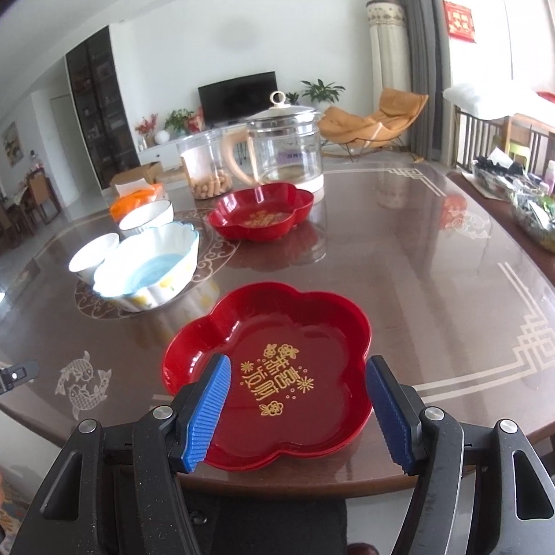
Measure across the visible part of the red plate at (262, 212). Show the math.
Real size ≈ 17.0 cm
Opposite edges: (212, 225), (313, 201)
Size in pixels = √((313 − 212)² + (225 − 201)²) = 104 px
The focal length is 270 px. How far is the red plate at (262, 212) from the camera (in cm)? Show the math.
Depth = focal length × real size / size in pixels = 270 × 17.0 / 104 = 44.1 cm
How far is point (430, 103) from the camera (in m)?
1.75
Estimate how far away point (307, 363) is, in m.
0.23
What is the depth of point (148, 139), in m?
2.56
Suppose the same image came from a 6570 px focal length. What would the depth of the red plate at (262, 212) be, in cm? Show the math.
Depth = focal length × real size / size in pixels = 6570 × 17.0 / 104 = 1073.9 cm
